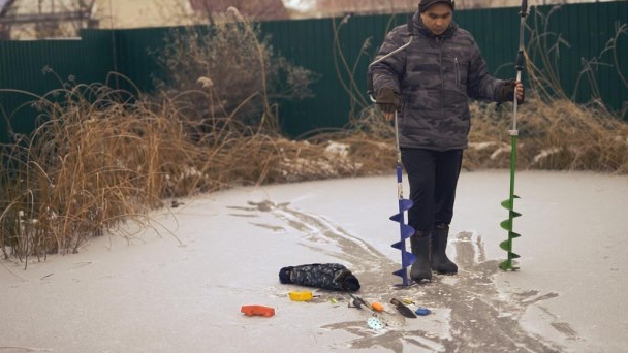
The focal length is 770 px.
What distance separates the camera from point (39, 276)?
5077mm

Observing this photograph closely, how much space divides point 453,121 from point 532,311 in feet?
4.21

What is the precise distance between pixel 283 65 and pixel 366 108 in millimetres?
1715

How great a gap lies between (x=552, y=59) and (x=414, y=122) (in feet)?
19.3

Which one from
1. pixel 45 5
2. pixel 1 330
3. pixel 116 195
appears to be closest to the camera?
pixel 1 330

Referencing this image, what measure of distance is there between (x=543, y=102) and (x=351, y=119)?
2.65 meters

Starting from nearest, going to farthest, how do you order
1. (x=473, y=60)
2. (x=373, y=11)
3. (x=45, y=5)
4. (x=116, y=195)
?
(x=473, y=60)
(x=116, y=195)
(x=373, y=11)
(x=45, y=5)

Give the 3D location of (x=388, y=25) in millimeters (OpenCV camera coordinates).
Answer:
(1026, -2072, 10542)

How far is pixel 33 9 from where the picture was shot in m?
31.0

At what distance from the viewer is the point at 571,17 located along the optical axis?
32.4 feet

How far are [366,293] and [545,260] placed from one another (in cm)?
131

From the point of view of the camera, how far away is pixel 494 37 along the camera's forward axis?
33.8ft

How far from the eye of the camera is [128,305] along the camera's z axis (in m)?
4.37

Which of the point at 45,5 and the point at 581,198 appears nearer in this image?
the point at 581,198

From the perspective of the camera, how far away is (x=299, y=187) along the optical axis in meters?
8.35

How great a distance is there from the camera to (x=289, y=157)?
347 inches

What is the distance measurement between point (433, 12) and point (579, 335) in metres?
2.03

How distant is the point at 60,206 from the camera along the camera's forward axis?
5823mm

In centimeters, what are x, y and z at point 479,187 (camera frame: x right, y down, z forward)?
(169, 11, 784)

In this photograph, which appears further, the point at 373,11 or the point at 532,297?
the point at 373,11

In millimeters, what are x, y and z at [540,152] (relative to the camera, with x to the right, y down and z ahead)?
(2567, -275, 8704)

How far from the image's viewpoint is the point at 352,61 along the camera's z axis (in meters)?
10.9

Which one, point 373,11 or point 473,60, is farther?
point 373,11
